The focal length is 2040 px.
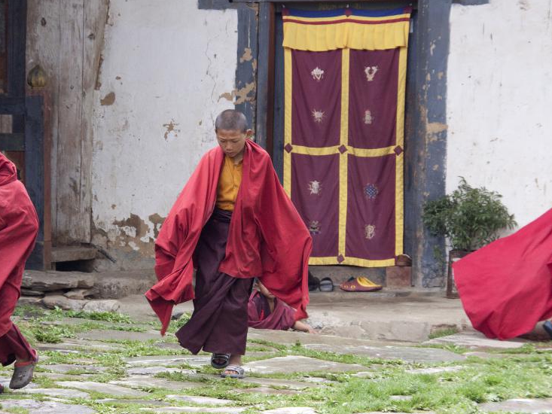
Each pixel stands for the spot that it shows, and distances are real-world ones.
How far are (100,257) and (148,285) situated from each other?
4.49ft

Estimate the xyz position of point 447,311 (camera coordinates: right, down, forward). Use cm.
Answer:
(137, 83, 1621)

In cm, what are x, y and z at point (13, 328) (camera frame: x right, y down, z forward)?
(-125, 58, 971)

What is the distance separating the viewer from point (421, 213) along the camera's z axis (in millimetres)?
18424

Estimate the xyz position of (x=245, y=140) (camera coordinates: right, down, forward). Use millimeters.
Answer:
(-166, -359, 10979)

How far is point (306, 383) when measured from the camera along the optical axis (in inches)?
405

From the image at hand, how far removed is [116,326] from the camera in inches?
574

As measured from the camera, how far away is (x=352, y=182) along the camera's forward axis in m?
19.1

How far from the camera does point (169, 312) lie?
10.9 metres

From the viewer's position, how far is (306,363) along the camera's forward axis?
11.5 metres

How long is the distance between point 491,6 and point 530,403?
32.2 ft

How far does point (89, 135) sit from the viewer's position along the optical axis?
1949 cm

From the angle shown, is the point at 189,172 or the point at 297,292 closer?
the point at 297,292

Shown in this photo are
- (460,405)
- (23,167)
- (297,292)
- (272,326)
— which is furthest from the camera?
(23,167)

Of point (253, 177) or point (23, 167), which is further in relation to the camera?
point (23, 167)

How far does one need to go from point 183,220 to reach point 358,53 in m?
8.13

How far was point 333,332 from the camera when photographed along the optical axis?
15361 mm

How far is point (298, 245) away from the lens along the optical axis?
1166 centimetres

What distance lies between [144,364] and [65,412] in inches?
114

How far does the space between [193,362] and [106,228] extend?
7.97m

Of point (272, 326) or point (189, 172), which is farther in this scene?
point (189, 172)

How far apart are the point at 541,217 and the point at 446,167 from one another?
372cm

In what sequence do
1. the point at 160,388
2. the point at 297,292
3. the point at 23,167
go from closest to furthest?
the point at 160,388
the point at 297,292
the point at 23,167
